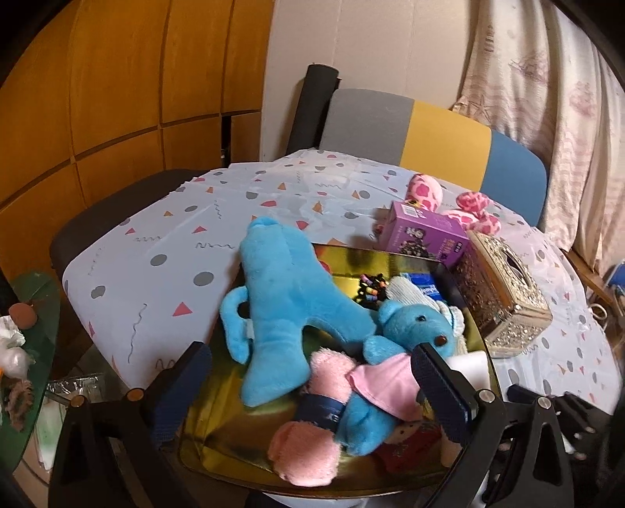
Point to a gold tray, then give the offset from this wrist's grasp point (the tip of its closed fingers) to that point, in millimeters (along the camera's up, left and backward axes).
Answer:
[219,465], offset (-131, 78, -15)

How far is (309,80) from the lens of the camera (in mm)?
927

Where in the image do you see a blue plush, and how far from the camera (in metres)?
[289, 297], 0.211 metres

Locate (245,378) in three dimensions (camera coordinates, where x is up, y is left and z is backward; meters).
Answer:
(-0.084, 0.052, -0.175)

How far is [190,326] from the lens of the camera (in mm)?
253

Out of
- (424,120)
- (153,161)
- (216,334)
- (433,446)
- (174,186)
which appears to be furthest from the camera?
(424,120)

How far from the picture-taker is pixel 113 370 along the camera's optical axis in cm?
19.6

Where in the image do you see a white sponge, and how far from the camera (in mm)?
[469,364], 159 mm

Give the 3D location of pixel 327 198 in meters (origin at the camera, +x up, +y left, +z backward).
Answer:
(0.169, -0.040, -0.527)

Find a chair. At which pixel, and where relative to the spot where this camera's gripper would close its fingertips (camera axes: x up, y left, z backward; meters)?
(430, 133), offset (0.625, -0.508, -0.667)

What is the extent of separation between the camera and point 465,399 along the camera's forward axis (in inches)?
2.39

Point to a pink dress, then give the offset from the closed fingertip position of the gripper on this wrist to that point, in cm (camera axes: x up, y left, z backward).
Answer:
[389, 385], offset (-5.5, -6.3, -3.8)

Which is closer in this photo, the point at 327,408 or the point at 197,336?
the point at 327,408

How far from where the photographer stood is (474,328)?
0.745ft

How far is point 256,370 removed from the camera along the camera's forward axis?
0.18 m

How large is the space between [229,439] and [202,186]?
1.931 feet

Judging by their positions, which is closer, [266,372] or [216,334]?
[266,372]

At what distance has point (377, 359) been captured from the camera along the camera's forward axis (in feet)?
0.60

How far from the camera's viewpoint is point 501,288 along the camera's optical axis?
0.22 meters

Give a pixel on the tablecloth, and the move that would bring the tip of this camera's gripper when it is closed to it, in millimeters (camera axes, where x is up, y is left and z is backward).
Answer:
(156, 250), offset (74, 265, -224)

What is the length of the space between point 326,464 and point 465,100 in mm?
1403

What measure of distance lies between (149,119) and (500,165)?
142.4cm

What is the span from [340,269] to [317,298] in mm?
125
